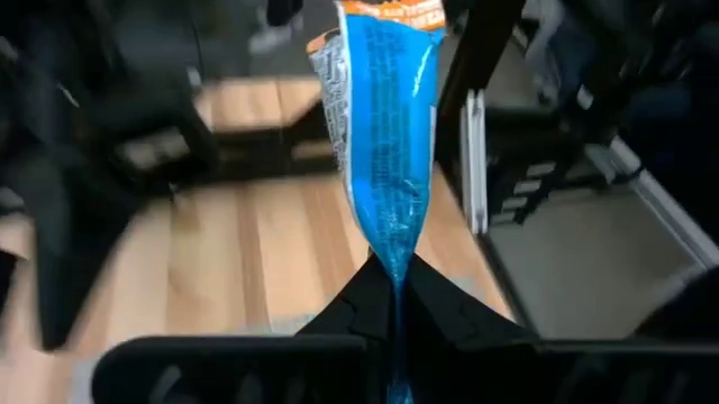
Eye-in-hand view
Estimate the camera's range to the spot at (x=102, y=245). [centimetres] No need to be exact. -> 17 cm.
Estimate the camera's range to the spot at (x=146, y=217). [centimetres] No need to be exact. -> 37 cm.
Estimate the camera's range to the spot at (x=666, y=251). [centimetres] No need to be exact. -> 156 cm.
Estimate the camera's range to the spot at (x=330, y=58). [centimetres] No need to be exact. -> 9 cm.
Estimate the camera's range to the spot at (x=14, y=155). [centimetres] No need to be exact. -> 16 cm.
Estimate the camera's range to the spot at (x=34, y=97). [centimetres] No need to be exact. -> 17 cm.
